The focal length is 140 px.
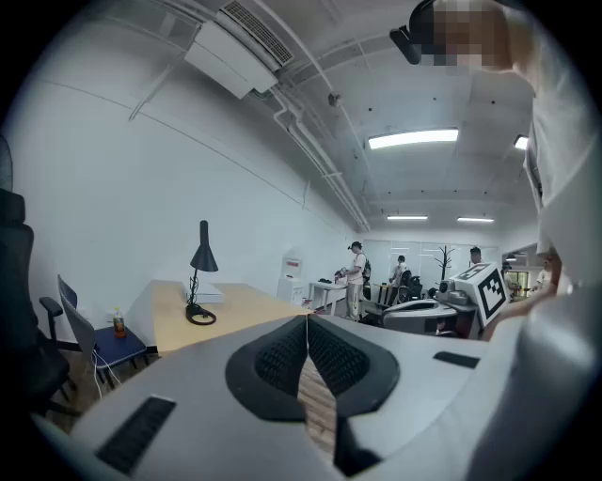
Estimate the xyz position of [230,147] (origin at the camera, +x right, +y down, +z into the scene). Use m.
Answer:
(-0.850, -1.118, 1.401)

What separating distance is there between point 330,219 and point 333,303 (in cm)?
202.7

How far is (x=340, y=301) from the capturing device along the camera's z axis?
4.35 m

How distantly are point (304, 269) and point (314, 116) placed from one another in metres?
2.37

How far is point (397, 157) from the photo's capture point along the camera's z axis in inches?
103.17

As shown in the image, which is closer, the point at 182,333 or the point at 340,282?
the point at 182,333

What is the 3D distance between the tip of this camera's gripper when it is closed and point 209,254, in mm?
711

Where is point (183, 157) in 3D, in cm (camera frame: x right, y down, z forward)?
(-114.5, -81.8, 101.2)

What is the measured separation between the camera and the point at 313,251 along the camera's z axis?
293.2cm

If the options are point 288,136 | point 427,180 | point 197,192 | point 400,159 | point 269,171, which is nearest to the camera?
point 197,192

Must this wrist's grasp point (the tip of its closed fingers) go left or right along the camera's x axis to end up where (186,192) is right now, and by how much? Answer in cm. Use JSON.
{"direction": "left", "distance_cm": 110.9}

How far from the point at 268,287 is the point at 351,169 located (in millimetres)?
3585

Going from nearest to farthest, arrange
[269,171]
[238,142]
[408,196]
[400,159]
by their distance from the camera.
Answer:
[238,142] → [269,171] → [400,159] → [408,196]

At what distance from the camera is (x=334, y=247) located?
12.379 feet

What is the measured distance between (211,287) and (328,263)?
289.7 centimetres

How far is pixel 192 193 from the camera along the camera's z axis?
1.14 metres

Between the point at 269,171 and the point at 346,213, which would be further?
the point at 346,213

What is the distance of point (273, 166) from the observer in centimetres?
195.7

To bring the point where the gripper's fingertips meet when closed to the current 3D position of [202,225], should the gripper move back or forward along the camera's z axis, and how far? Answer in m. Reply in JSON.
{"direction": "forward", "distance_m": 0.572}

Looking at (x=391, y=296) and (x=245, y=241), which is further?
(x=391, y=296)

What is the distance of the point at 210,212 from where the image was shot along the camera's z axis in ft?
4.27

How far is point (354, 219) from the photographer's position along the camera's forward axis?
5179 millimetres

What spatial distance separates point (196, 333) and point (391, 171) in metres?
4.48

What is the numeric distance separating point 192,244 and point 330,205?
308.2cm

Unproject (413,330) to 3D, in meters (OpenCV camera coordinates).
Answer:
(0.146, 0.117, 0.141)

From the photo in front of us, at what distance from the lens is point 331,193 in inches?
139.01

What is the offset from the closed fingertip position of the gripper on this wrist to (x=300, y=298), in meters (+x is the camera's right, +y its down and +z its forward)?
(-0.041, 0.833, 2.021)
